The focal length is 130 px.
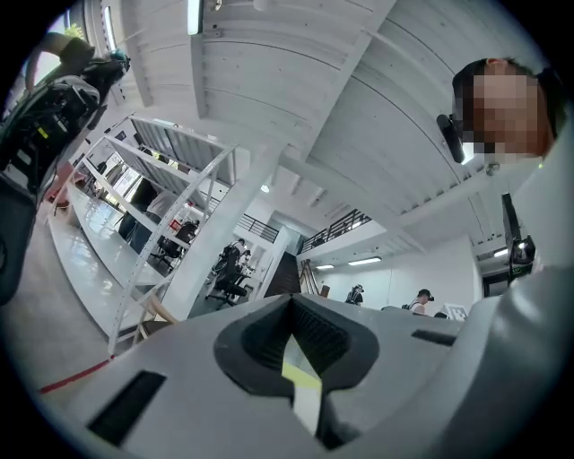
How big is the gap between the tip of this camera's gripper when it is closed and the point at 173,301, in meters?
1.43

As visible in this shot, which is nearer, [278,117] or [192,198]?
[192,198]

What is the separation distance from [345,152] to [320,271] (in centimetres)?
492.0

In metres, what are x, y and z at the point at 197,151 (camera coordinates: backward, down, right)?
(-1.174, -0.840, -0.991)

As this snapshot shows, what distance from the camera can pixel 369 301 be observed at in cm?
318.6

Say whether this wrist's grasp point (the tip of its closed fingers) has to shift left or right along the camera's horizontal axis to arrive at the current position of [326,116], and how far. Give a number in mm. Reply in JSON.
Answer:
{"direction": "right", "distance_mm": 394}

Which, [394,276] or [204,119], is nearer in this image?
[204,119]

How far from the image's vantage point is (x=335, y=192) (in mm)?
2044

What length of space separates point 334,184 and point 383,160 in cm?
78.3

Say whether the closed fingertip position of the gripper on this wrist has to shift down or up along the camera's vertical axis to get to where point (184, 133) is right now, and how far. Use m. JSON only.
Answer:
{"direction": "up", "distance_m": 0.996}

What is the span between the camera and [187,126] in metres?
1.74

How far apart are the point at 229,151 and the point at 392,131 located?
1786mm

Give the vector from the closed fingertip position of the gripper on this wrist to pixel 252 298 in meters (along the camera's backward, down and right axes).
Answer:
(-3.134, 1.797, -0.983)

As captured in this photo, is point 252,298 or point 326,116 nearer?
point 326,116

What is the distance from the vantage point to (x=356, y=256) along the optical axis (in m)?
4.16

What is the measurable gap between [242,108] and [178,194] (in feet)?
5.08

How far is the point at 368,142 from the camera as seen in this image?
1.40 m

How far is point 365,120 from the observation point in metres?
1.20

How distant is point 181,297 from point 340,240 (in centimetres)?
382.5

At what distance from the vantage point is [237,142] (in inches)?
42.22

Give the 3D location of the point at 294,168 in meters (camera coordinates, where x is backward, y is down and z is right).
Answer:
(-1.956, -0.927, 0.076)

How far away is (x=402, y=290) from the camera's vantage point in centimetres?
248.9

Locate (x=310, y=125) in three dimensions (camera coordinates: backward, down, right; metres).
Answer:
(-1.447, -1.308, 0.265)

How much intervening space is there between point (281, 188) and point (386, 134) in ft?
21.36

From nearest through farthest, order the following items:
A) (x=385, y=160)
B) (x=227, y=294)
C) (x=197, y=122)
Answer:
(x=385, y=160) → (x=197, y=122) → (x=227, y=294)

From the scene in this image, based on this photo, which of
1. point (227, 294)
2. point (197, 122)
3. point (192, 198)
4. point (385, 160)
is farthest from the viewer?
point (227, 294)

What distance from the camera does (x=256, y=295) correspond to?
10.358 ft
